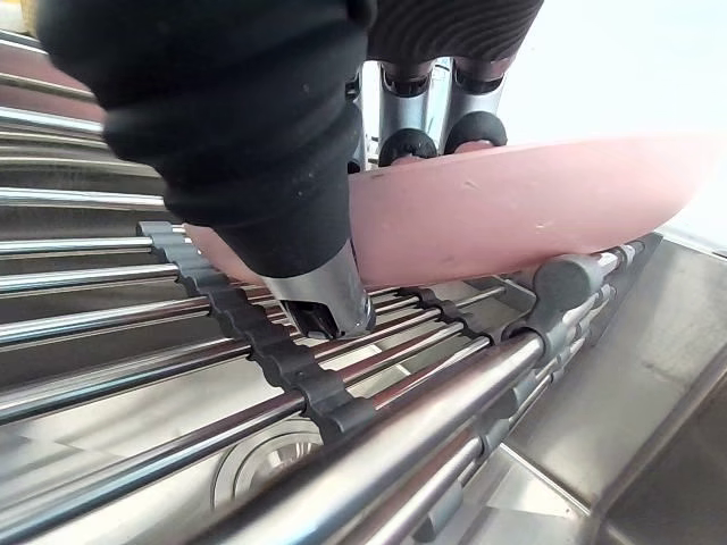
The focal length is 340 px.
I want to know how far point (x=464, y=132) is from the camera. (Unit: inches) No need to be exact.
~5in.
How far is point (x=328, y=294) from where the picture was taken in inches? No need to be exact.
~3in.
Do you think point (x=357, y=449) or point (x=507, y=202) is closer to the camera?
Point (x=357, y=449).
